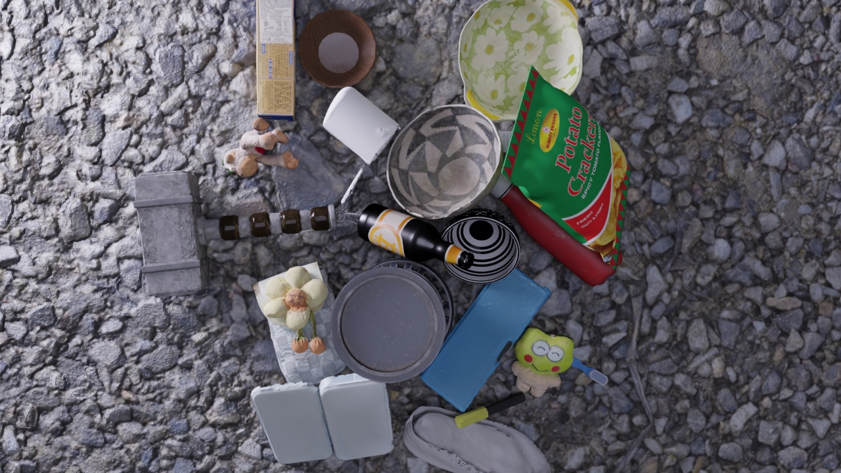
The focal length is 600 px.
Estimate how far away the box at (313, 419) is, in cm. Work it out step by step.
Edges: (261, 426), (389, 408)
Real size across the line of sight: about 18.8 cm
Apparent size = sqrt((389 - 261)^2 + (426 - 408)^2) = 129 px
Distance = focal length * real size / apparent size = 600 * 18.8 / 129 = 87.4 cm
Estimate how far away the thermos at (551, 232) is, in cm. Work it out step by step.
Edges: (493, 186), (607, 279)
Real size across the line of sight: about 22.6 cm
Apparent size = sqrt((607 - 493)^2 + (279 - 186)^2) = 147 px
Distance = focal length * real size / apparent size = 600 * 22.6 / 147 = 92.2 cm
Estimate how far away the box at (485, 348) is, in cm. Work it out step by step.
Edges: (529, 277), (441, 397)
Real size across the line of sight: about 23.3 cm
Apparent size = sqrt((529 - 441)^2 + (397 - 277)^2) = 149 px
Distance = focal length * real size / apparent size = 600 * 23.3 / 149 = 93.8 cm
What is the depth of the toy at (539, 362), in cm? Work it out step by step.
Edges: (536, 327), (536, 397)
Real size across the line of sight: about 10.9 cm
Apparent size = 397 - 327 = 70 px
Distance = focal length * real size / apparent size = 600 * 10.9 / 70 = 93.4 cm
